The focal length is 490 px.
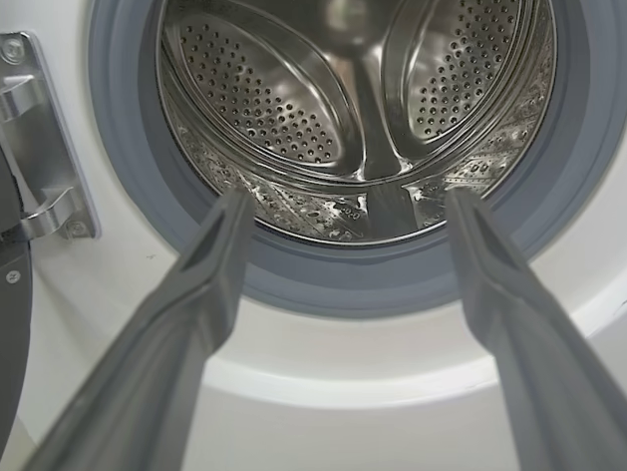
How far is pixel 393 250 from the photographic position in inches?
18.21

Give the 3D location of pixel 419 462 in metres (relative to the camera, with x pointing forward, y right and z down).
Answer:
(0.489, 0.101, 0.216)

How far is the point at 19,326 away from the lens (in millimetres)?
327

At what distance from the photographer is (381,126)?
737mm

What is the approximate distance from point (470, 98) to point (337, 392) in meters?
0.486

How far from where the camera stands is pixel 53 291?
0.382 m

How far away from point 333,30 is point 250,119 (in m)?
0.187

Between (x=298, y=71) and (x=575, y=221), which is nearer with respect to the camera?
(x=575, y=221)

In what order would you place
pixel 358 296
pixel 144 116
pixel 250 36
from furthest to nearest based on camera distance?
pixel 250 36
pixel 358 296
pixel 144 116

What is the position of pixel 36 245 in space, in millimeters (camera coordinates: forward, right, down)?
(360, -192, 6)

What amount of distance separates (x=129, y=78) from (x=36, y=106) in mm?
61

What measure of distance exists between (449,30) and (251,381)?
0.524 metres

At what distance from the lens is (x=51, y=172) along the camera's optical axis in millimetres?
341

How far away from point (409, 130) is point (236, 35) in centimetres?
29.1

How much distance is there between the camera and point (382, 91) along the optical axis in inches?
27.70

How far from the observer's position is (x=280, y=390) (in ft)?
1.455

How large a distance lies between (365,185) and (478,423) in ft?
1.374

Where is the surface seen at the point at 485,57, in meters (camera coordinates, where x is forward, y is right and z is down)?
(0.678, 0.252, -0.261)

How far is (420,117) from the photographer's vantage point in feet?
2.402

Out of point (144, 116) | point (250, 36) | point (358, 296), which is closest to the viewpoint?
point (144, 116)

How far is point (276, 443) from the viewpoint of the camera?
475mm

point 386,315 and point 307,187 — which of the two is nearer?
point 386,315

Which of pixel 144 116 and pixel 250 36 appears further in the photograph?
pixel 250 36
